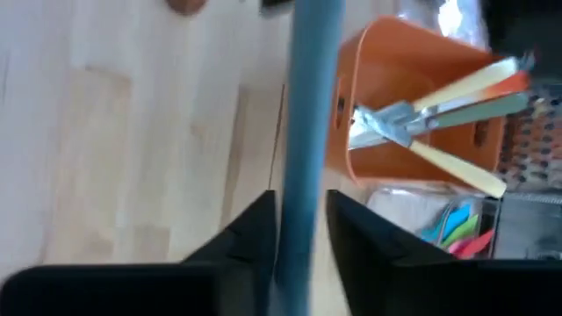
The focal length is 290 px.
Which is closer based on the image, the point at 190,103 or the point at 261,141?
the point at 190,103

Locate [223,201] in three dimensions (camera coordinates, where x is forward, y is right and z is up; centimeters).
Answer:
(26.8, -5.3, -4.2)

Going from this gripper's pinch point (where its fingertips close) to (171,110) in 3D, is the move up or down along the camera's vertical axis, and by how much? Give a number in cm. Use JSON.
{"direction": "up", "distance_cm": 5.8}

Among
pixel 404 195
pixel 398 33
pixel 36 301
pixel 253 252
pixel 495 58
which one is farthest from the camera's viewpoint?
pixel 404 195

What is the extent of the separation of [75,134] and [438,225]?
0.42 meters

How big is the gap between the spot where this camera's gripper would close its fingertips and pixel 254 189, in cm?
17.5

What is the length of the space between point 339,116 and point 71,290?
0.723 ft

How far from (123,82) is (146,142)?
0.05 metres

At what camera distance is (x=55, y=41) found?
0.20m

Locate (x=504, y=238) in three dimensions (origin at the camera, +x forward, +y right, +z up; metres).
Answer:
(0.419, 0.331, -0.120)

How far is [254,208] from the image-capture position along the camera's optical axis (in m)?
0.09

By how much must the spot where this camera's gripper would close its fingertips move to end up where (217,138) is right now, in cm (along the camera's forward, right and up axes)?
(15.1, -6.8, 3.5)

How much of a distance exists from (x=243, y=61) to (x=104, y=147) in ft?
0.45

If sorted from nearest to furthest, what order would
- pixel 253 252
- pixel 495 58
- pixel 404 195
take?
1. pixel 253 252
2. pixel 495 58
3. pixel 404 195

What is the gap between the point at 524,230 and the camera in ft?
1.30

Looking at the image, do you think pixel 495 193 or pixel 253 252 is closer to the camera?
pixel 253 252

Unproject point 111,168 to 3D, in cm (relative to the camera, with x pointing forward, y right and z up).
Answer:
(22.7, -13.4, -1.0)

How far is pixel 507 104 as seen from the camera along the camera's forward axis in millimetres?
296

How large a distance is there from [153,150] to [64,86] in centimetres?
7.6

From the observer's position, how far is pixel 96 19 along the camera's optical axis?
0.701 feet

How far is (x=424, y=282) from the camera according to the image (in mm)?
50

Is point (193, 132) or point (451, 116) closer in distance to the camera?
point (193, 132)

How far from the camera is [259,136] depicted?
0.28 meters

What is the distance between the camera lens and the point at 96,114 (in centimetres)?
21.9

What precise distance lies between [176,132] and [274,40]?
0.416 feet

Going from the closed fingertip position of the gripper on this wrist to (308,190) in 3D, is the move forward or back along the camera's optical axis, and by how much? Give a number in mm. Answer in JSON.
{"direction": "back", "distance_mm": 21}

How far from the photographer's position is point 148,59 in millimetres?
231
